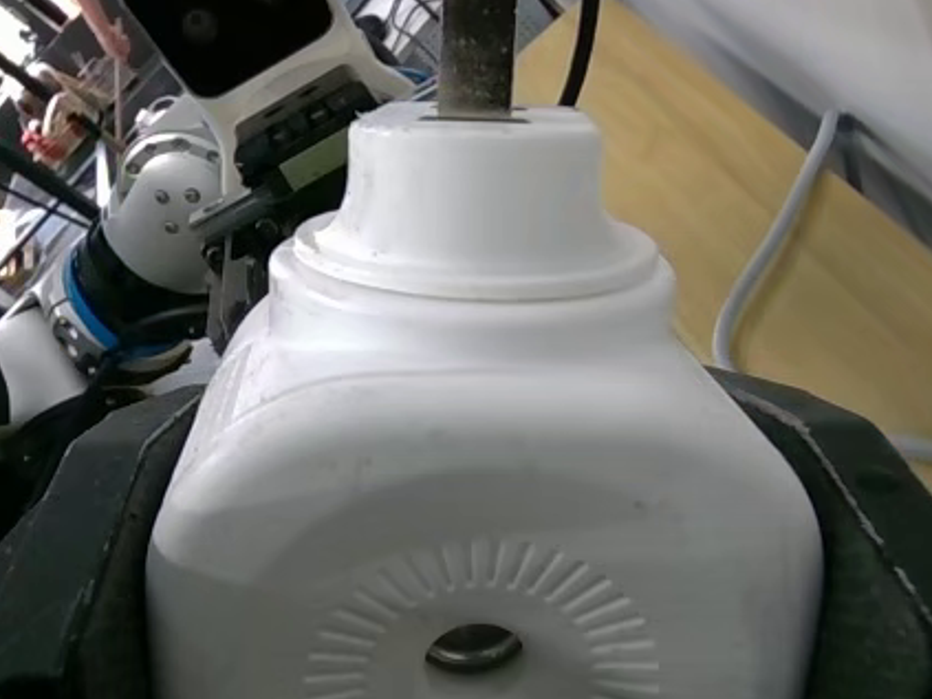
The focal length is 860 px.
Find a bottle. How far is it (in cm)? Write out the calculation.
Position in the image: (488, 567)
Edge pixels: (175, 474), (794, 474)
Size in pixels = 794 − 175 = 619 px
Actual size ≈ 5.0 cm
Distance = focal length × actual size ÷ size in pixels = 860 × 5.0 ÷ 619 = 6.9 cm
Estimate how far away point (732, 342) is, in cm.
39.3
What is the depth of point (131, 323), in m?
0.35
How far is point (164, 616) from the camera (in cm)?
6.9
